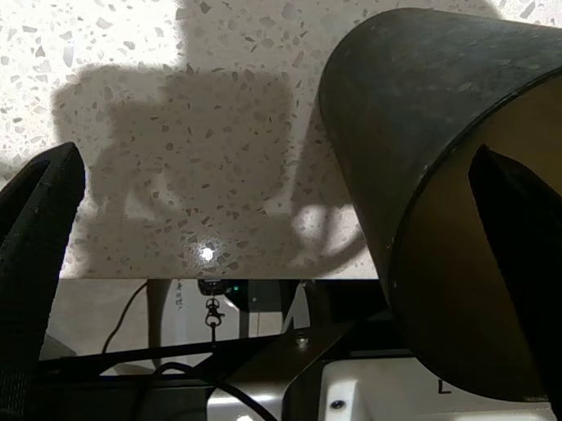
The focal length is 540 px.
From this vantage point, how far off is the surface at (x=515, y=388) in centimeters? A rough figure will do.
Answer:
12 cm
Which sits closer to the camera, the surface at (x=59, y=390) or the surface at (x=536, y=165), in this frame?
Answer:
The surface at (x=536, y=165)
How far does the camera sit from the surface at (x=462, y=294) in centimeters? A rough figure will do.
Answer:
14 cm
what depth is the surface at (x=418, y=99) at
(Unit: centimeters) A rough figure will do.
Answer:
11 cm
Work out how far the surface at (x=356, y=384) is from the camera's viewpoint. (Unit: centimeters) A rough figure will do.
Answer:
37 cm
the camera and the surface at (x=303, y=350) less than 30 cm apart? Write 1 for yes and 0 for no.
Answer:
0
